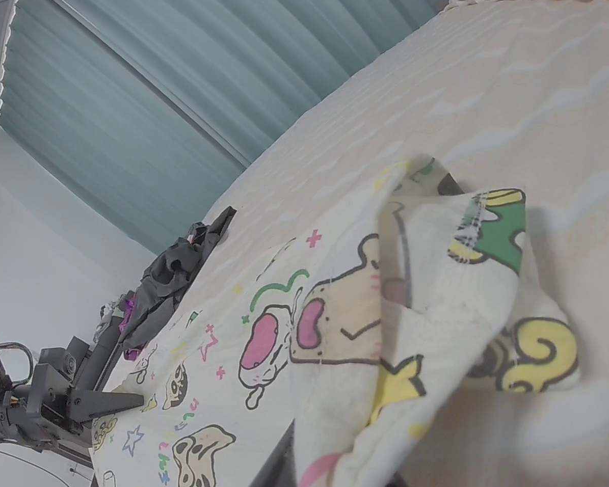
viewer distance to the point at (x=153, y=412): 185 mm
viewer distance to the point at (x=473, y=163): 133 mm
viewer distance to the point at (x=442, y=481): 52 mm
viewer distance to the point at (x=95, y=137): 1730 mm
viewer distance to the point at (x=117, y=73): 1388 mm
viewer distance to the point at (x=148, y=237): 2392 mm
